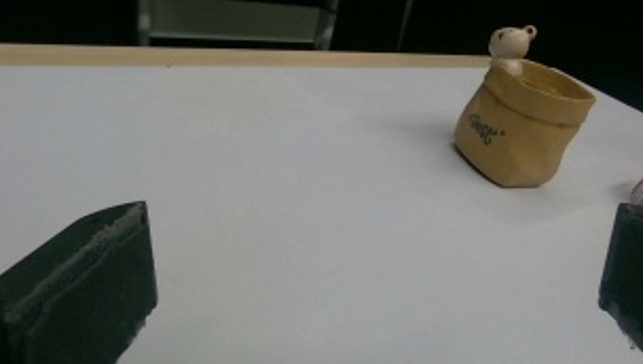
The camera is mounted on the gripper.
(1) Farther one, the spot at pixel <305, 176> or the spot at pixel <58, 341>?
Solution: The spot at pixel <305, 176>.
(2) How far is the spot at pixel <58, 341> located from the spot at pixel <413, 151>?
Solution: 32.6 centimetres.
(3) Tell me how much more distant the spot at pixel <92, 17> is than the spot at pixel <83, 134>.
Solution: 101.6 centimetres.
